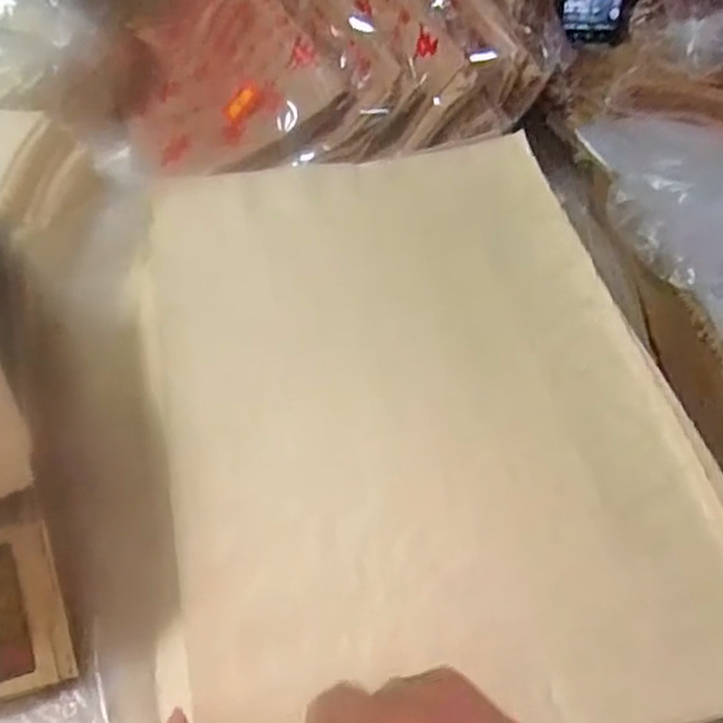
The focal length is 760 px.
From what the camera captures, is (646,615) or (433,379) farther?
(433,379)

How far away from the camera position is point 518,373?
1.739 ft

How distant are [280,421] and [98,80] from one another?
43.1cm

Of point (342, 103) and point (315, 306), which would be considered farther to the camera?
point (342, 103)

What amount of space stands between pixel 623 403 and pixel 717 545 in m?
0.109

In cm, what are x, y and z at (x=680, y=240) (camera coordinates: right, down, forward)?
(23.5, -8.9, 56.0)

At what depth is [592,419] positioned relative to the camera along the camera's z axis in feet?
1.675

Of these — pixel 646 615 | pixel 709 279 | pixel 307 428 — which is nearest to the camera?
pixel 646 615

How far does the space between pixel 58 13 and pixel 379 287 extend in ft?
1.339

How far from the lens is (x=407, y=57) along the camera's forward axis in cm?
69.1

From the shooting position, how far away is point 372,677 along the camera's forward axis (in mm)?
412

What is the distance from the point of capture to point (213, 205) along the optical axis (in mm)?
604

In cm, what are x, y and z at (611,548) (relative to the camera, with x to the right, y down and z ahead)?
(15.7, 11.7, 47.0)

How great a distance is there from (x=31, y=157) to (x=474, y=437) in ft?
1.420

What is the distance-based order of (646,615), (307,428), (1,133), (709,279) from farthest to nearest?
(1,133) → (709,279) → (307,428) → (646,615)

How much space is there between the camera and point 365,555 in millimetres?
451

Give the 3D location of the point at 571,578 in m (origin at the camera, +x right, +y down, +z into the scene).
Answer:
(0.128, 0.132, 0.458)

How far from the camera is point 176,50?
82.5 centimetres

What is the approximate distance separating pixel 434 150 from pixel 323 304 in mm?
218

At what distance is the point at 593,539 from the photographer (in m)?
0.473

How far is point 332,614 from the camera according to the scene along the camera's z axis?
0.430 metres

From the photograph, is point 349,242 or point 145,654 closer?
point 145,654

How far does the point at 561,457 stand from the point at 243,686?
24.3 cm
